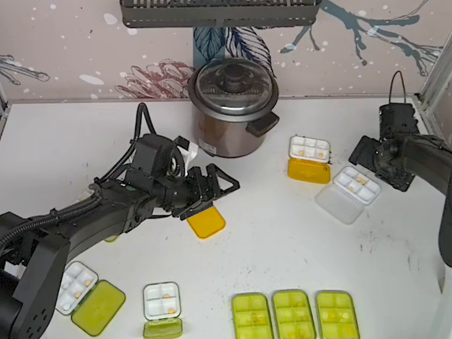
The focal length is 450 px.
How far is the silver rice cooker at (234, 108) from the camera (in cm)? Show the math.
Edges: (234, 57), (234, 158)
True size ≈ 24.9 cm
Size in pixels = 158 - 57 = 101 px
Distance from the camera = focal length · true size / size in pixels = 450 · 24.9 / 101 = 110.9 cm
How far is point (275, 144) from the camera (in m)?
1.134
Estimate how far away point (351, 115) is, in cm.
121.0
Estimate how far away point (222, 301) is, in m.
0.884
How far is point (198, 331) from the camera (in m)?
0.844
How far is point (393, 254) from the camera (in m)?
0.952
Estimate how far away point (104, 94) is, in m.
1.267
